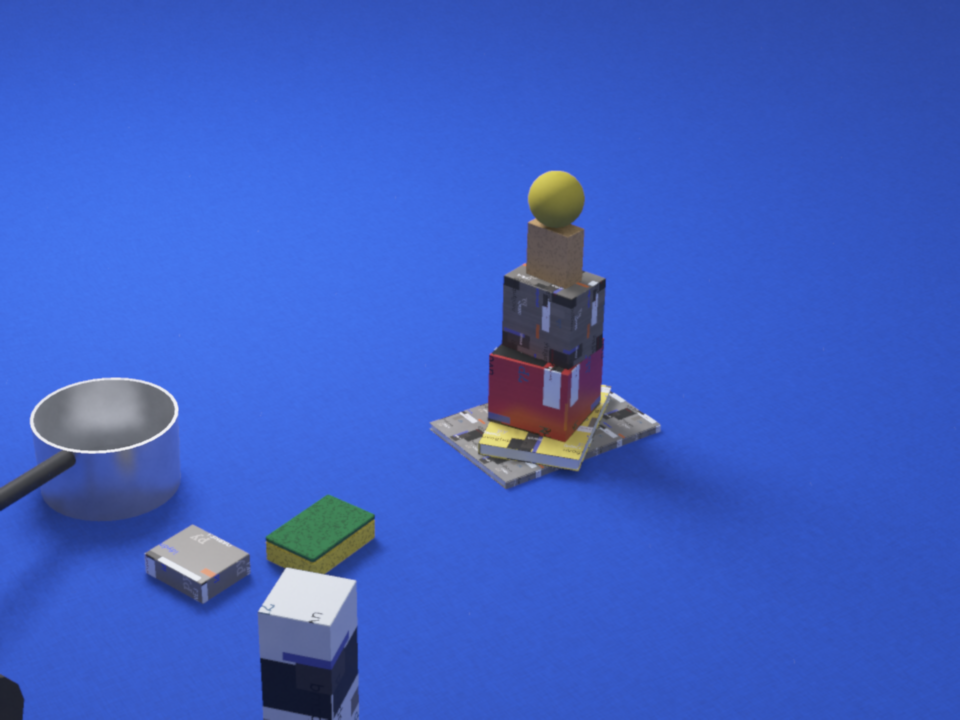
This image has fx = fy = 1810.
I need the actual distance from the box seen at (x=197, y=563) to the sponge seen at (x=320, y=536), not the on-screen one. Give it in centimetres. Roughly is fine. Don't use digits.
fourteen centimetres

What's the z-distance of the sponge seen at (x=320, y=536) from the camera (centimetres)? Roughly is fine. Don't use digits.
two hundred two centimetres

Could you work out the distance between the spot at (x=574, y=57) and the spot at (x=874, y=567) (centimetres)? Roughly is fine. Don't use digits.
one hundred sixty-nine centimetres

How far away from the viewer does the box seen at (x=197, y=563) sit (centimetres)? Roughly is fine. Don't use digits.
one hundred ninety-eight centimetres

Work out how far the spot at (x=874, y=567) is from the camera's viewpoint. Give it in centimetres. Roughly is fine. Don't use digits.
two hundred four centimetres

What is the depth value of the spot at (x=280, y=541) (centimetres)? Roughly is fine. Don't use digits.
two hundred one centimetres

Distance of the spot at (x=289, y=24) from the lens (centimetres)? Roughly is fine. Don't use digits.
three hundred sixty-three centimetres

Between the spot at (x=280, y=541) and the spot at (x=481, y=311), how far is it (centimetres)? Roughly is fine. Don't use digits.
sixty-six centimetres

